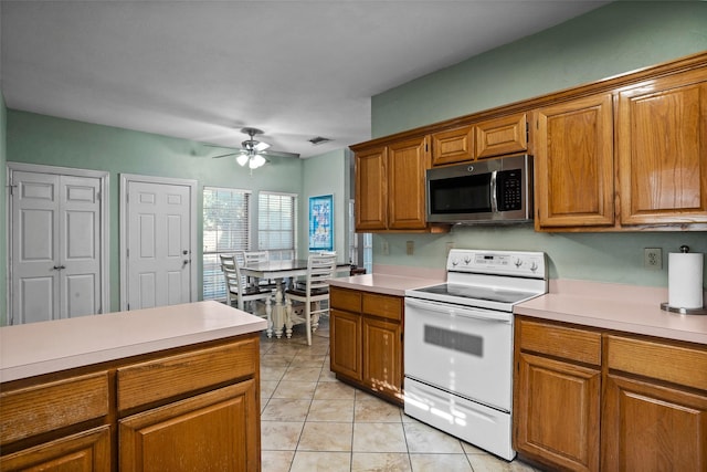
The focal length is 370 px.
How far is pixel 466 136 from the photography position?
2555mm

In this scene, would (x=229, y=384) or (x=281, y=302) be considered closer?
(x=229, y=384)

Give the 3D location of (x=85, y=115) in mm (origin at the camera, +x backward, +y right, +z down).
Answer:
(-4203, -3062, -1376)

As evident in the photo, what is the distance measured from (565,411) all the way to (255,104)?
3684mm

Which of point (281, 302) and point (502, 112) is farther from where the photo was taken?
point (281, 302)

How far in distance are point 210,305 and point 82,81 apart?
9.28 feet

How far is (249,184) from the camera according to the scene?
600 cm

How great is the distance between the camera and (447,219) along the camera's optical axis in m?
2.67

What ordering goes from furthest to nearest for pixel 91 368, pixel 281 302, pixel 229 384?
pixel 281 302 > pixel 229 384 > pixel 91 368

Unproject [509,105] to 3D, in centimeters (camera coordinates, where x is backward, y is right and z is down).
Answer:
(-230, 98, -82)

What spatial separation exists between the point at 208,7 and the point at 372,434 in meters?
2.79

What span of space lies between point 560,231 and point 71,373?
7.64 ft

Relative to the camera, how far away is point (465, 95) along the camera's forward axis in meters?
2.89

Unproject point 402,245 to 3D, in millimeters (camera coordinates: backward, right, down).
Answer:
(-3354, 448, 91)

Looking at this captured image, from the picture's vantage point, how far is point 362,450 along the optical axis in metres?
2.13

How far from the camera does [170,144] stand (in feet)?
16.8

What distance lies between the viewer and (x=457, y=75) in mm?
2938

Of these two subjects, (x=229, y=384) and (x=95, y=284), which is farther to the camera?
(x=95, y=284)

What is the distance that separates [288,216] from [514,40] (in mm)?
4727

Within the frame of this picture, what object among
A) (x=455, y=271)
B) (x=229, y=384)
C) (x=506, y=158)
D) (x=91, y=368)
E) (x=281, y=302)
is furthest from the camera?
(x=281, y=302)

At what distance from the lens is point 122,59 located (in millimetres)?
2861

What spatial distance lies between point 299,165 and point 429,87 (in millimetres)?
3896

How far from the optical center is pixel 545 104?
216 cm
